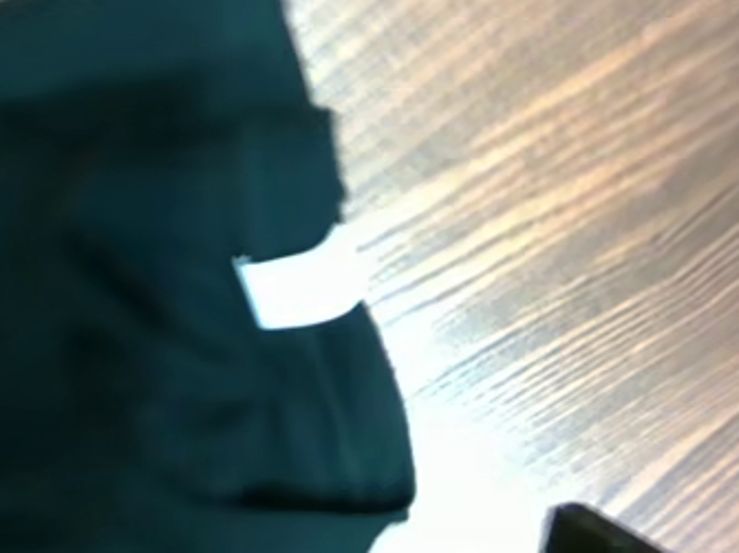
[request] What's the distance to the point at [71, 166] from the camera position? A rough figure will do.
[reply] 20 cm
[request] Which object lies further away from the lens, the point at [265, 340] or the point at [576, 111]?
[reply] The point at [576, 111]
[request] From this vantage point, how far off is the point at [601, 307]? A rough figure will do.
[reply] 30 cm
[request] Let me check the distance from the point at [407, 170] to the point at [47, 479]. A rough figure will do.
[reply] 16 cm
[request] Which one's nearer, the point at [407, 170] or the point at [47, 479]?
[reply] The point at [47, 479]
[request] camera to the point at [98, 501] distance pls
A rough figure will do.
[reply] 21 cm
